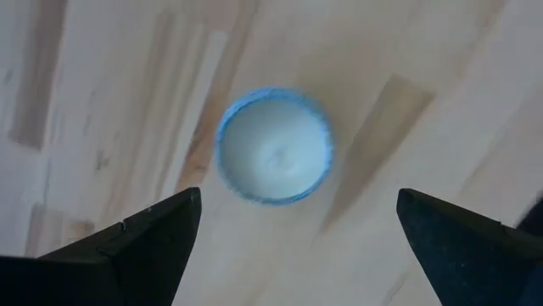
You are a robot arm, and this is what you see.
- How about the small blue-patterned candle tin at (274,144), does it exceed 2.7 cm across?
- yes
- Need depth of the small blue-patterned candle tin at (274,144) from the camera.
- 15.3 cm
